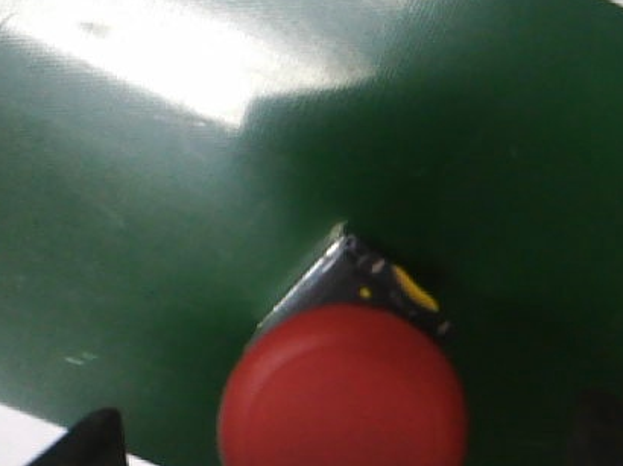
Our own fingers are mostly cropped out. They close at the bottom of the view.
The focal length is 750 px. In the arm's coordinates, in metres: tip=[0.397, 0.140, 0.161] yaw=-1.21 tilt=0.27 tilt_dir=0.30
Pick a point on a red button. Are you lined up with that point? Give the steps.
Red button: pixel (342, 413)
Spot straight below the gripper: (361, 460)
Offset right in the picture ≈ -0.002 m
Offset up in the picture ≈ 0.008 m
Picture right, in the arm's axes = (cos(yaw), sin(yaw)) = (cos(-1.21), sin(-1.21)) = (0.353, -0.936)
Picture up, in the arm's axes = (-sin(yaw), cos(yaw)) = (0.936, 0.353)
Move = offset right * picture right + offset up * picture up = -0.002 * (0.353, -0.936) + 0.008 * (0.936, 0.353) = (0.007, 0.005) m
Target = tip + move = (0.397, 0.140) + (0.007, 0.005) = (0.404, 0.145) m
Length of the move = sqrt(0.007^2 + 0.005^2) = 0.009 m
Lined up (within 0.02 m)? 0.009 < 0.02, so yes
